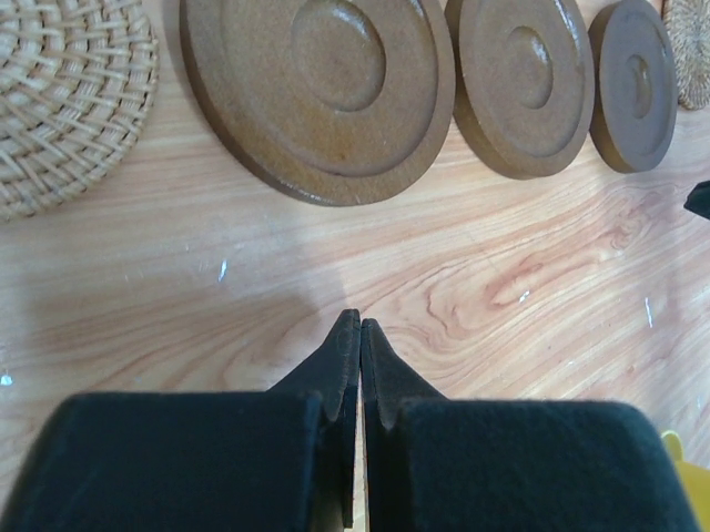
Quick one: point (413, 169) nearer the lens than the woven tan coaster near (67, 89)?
nope
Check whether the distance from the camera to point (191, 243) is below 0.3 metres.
yep
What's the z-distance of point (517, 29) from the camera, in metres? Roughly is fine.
I'd estimate 0.21 metres.
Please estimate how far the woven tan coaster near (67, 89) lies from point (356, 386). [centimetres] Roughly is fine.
approx 11 centimetres
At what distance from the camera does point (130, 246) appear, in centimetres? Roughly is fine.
It's roughly 13 centimetres from the lens.
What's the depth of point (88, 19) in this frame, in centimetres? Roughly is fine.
About 12 centimetres from the camera.
